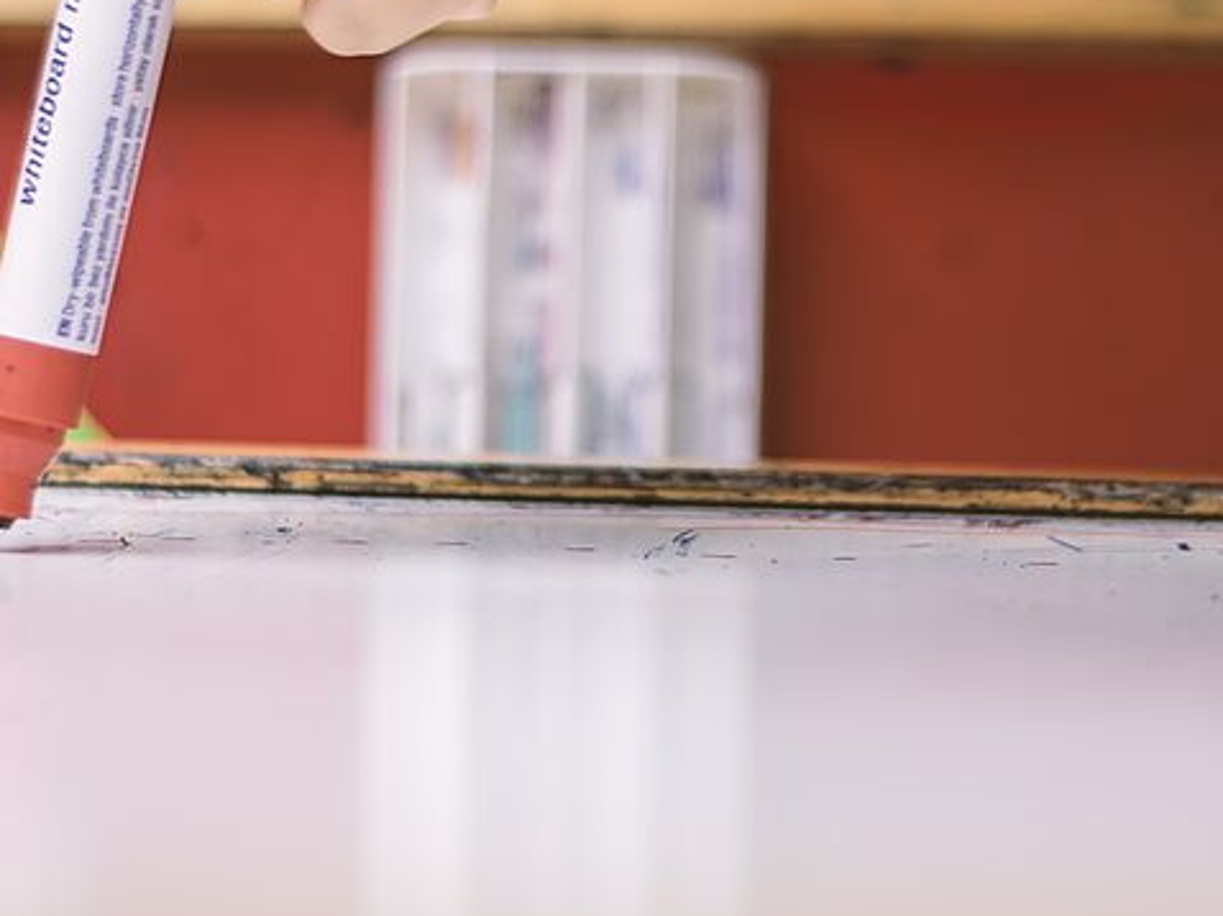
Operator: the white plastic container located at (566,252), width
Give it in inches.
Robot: 3.3 in
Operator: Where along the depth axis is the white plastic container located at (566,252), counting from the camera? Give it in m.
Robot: 0.539 m
